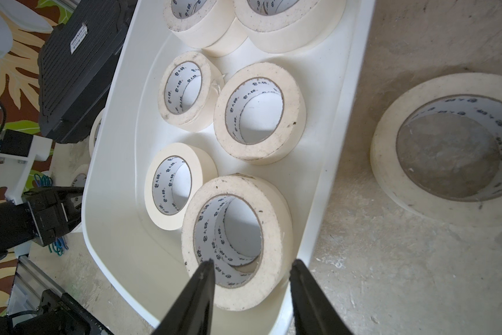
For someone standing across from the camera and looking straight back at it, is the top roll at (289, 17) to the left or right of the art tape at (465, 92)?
Right.

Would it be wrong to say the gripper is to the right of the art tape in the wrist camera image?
Yes.

